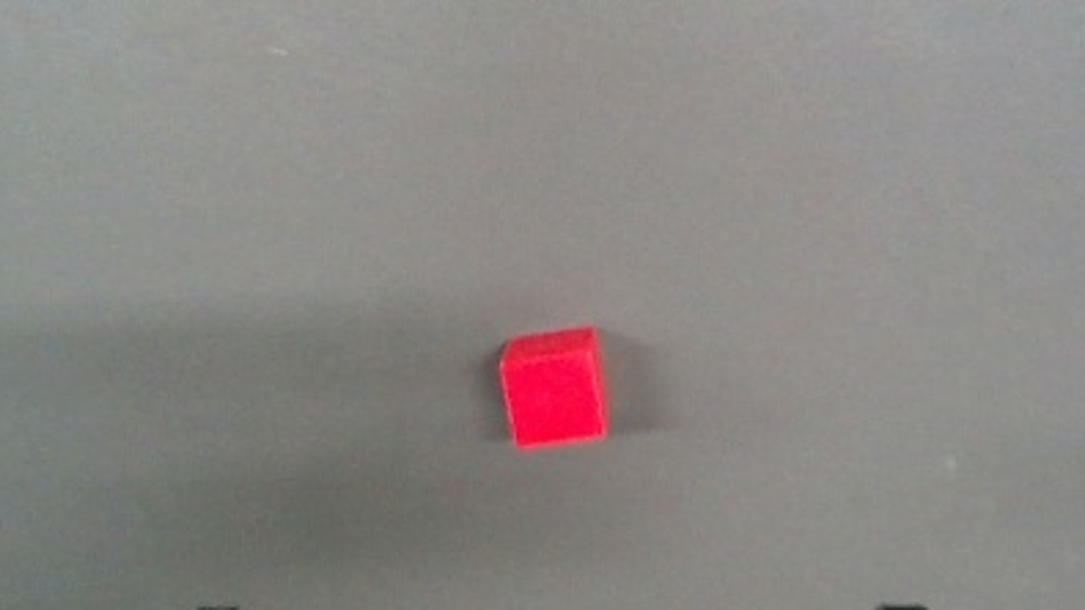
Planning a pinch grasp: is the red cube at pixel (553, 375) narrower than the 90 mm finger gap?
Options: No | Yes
Yes

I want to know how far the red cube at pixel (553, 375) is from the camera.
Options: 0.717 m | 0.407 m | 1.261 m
0.407 m

